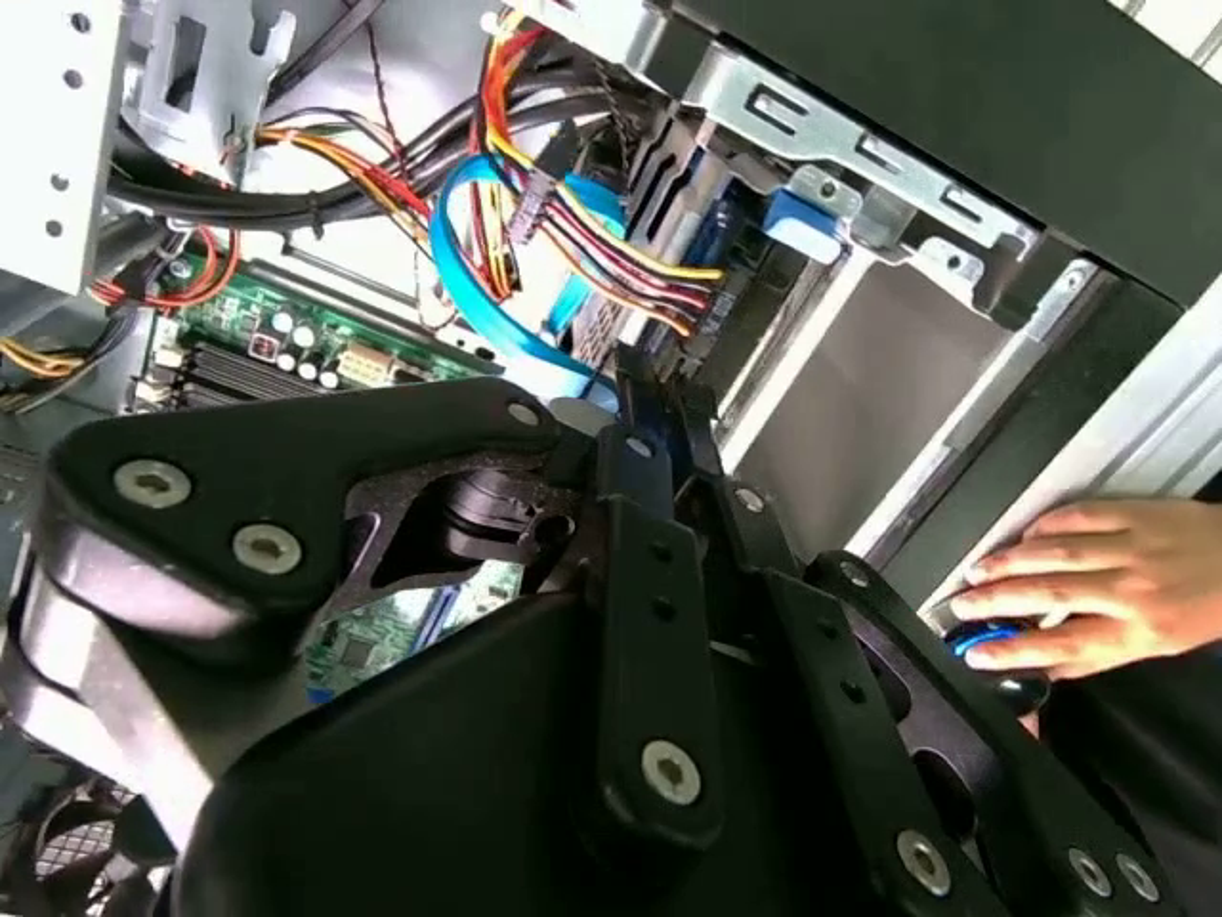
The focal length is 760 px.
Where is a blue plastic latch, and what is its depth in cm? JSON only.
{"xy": [795, 220], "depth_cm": 16.2}
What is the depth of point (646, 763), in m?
0.064
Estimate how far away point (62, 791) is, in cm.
33.4
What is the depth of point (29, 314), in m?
0.202
